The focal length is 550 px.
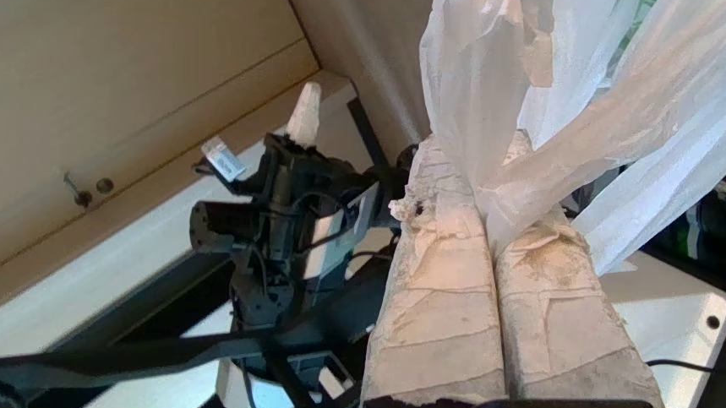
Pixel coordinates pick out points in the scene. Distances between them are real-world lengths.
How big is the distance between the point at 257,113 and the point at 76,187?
2.347 feet

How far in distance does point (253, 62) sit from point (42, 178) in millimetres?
866

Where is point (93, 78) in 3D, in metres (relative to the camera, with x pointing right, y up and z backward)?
(-0.945, 0.447, -2.040)

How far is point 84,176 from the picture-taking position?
2.13 metres

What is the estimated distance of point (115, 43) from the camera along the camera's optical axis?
80.24 inches

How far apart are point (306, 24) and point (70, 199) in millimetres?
1102

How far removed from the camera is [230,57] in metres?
2.24

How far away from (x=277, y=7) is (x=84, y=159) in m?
0.93

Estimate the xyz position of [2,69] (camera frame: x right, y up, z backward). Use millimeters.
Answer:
(-1165, 443, -1912)

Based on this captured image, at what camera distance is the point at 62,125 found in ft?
6.72

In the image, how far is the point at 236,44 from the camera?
2238 mm

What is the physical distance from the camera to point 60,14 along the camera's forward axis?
6.331 ft

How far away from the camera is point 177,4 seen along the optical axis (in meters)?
2.09

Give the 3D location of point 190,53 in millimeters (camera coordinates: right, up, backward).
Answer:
(-654, 580, -2167)

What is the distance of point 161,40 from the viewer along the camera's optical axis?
6.900ft

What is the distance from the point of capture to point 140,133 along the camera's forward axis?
2180 mm

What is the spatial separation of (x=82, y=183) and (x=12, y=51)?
49.8 cm
